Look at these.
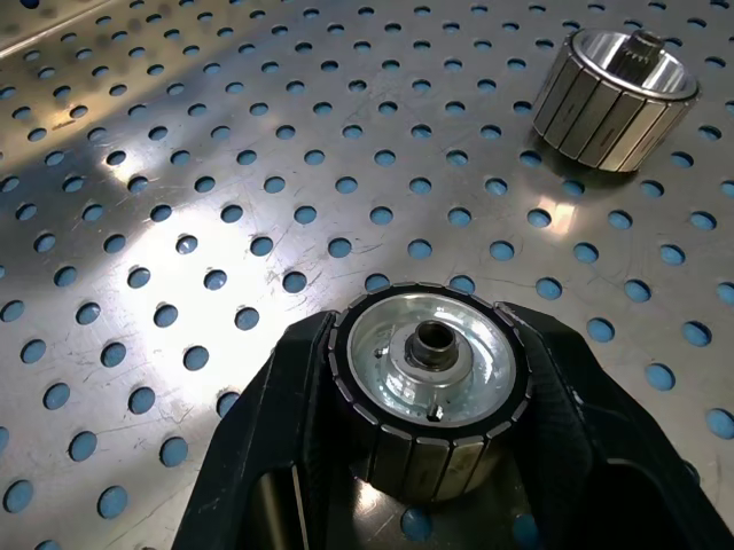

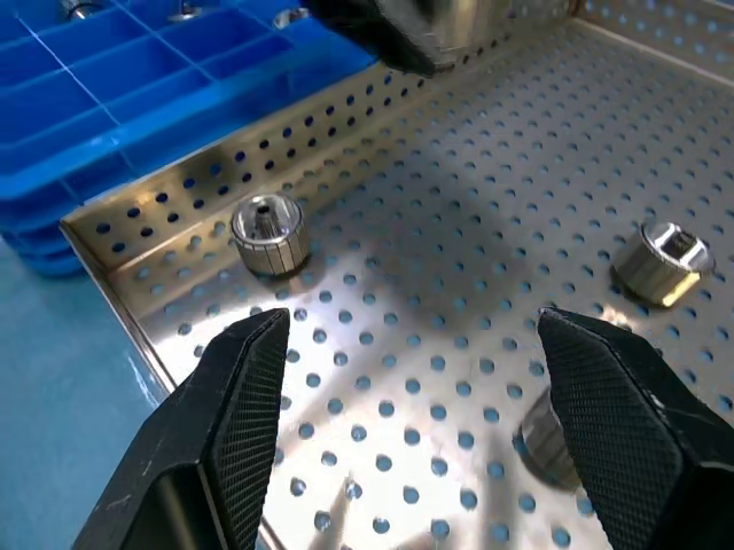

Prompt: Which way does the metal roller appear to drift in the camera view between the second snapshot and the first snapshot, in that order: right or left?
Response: right

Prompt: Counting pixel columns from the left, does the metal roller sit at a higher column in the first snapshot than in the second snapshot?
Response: yes

